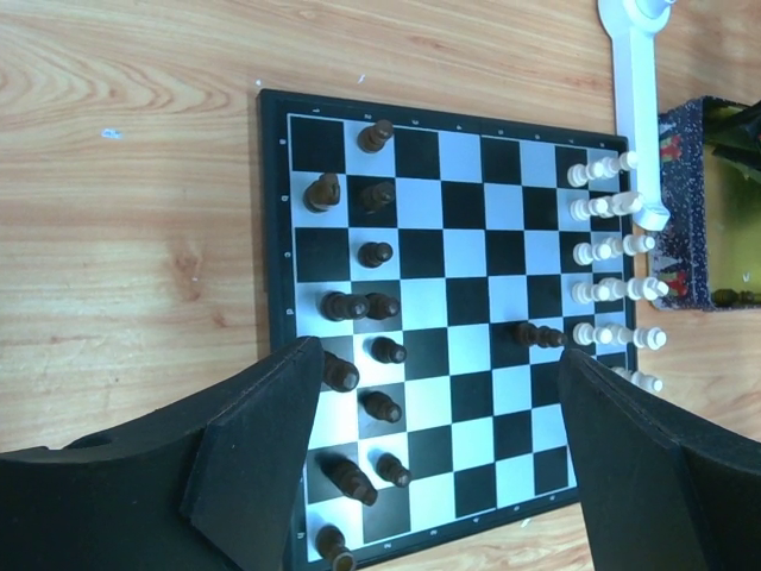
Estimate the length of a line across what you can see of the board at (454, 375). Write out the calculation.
Physical size ≈ 27.8 cm
Edge pixels: (440, 112), (464, 536)
Size in the image = √((464 - 440)² + (536 - 112)²) = 425 px
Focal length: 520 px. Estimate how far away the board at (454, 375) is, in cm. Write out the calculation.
Depth = focal length · physical size / size in the image = 520 · 27.8 / 425 = 34.0 cm
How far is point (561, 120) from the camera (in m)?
0.40
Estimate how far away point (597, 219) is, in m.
0.39
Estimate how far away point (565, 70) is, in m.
0.40
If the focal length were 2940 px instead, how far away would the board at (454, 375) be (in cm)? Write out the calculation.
Depth = focal length · physical size / size in the image = 2940 · 27.8 / 425 = 192.3 cm
